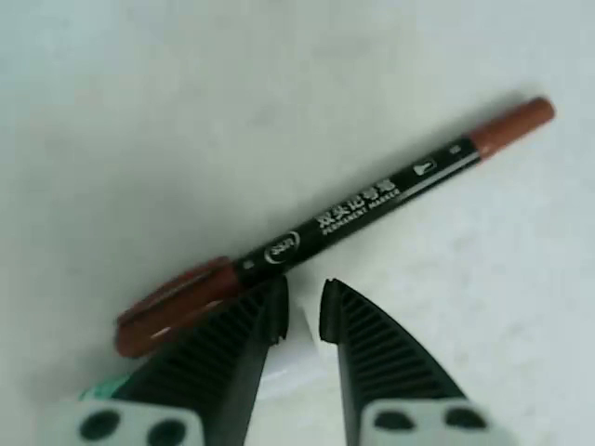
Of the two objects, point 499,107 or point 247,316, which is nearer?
point 247,316

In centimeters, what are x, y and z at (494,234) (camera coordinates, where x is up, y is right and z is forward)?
(-0.4, 7.0, 15.7)

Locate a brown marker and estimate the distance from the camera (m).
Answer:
(335, 224), 0.142 m

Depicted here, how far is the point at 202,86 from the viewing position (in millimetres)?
134

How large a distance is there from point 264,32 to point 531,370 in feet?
0.54

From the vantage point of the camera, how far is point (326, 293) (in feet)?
0.42

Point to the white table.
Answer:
[140,111]

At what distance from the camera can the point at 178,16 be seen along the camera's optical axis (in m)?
0.13

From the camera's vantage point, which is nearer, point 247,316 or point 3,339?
point 247,316

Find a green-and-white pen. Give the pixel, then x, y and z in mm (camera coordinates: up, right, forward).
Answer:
[297, 365], at (-51, -3, 150)

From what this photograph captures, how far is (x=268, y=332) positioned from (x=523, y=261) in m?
0.10

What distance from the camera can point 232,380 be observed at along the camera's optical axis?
0.09m

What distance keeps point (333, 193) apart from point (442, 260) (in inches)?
1.94

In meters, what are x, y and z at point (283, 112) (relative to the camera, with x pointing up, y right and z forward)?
(0.036, -0.008, 0.138)

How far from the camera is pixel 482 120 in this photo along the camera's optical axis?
147 millimetres

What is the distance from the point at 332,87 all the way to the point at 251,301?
0.242 ft

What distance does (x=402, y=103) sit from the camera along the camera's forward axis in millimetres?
142

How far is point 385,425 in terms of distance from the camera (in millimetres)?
75

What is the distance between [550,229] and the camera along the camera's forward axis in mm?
160
